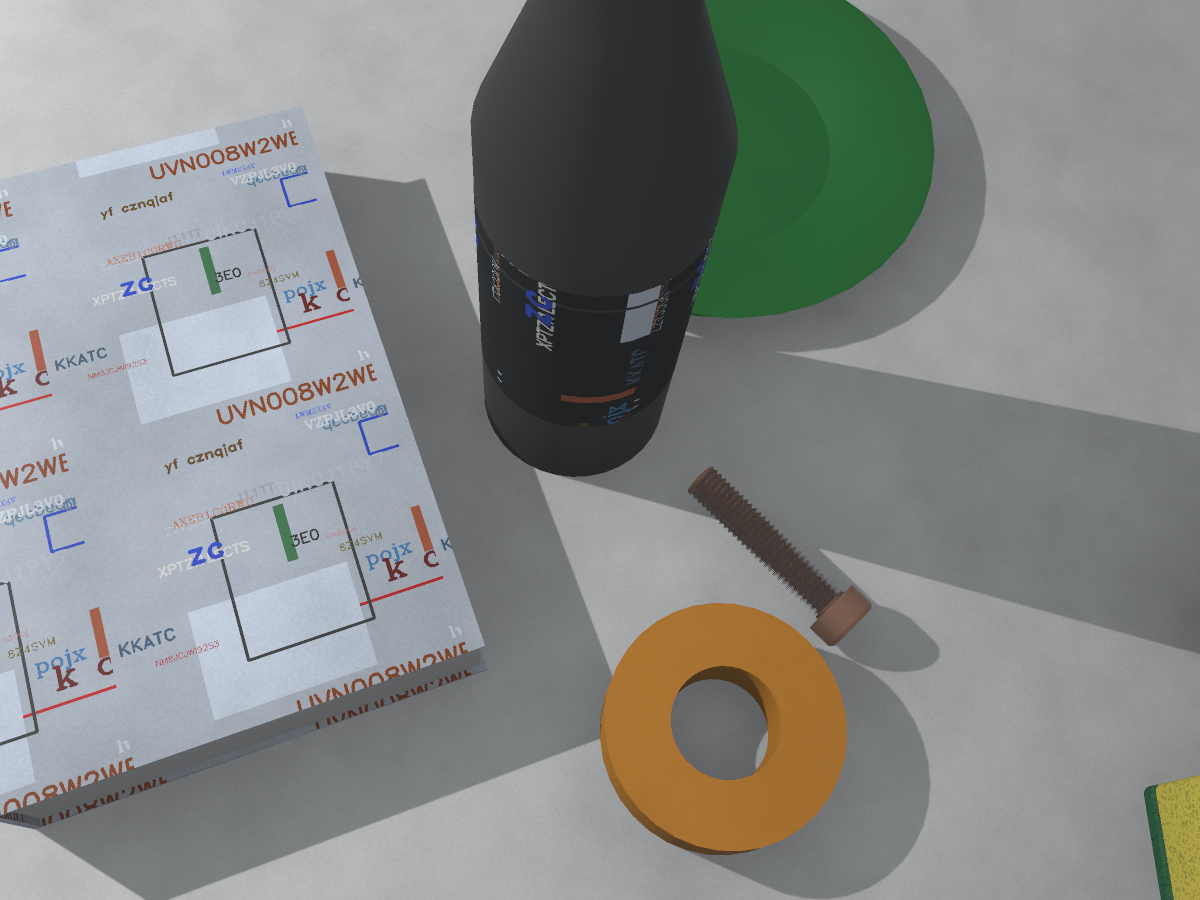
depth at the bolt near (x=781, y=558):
35.2 centimeters
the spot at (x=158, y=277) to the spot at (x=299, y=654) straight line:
12.8 centimeters
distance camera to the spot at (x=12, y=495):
32.3 centimeters
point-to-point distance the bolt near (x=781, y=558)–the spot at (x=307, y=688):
14.5 centimeters
